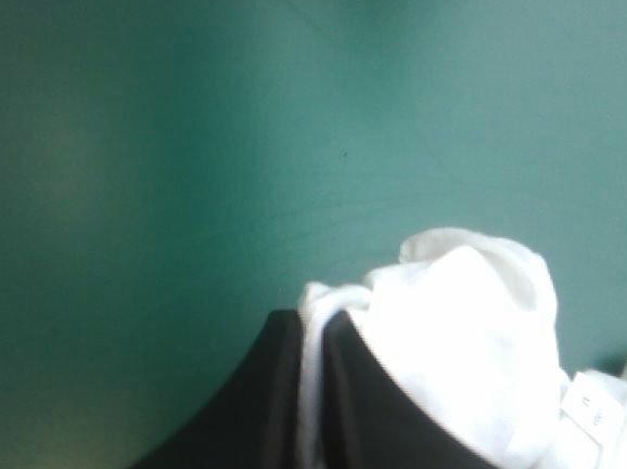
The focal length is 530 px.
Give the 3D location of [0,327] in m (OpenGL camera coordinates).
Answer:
(-0.129, -0.038, -0.225)

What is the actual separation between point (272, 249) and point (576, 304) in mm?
130

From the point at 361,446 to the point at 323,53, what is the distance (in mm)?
237

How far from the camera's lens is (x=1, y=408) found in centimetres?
21.5

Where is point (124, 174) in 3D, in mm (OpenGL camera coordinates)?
(-88, 28, -249)

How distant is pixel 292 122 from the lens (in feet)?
0.85

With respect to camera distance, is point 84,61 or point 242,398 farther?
point 84,61

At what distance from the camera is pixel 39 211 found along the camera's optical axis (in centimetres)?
24.3

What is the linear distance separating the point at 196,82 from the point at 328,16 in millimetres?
79

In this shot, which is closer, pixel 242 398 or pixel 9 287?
pixel 242 398

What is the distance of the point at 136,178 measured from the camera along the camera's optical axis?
248 millimetres

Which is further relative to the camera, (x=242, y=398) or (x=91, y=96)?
(x=91, y=96)

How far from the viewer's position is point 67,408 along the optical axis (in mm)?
215

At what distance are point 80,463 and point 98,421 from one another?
0.59 inches

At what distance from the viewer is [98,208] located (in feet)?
0.80

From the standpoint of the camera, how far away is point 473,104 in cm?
26.3

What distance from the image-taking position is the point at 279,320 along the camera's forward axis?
0.360 ft

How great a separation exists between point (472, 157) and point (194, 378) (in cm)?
15.8

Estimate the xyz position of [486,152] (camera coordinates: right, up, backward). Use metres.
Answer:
(0.082, 0.039, -0.253)

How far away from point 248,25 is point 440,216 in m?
0.14

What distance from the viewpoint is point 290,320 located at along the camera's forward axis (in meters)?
0.11
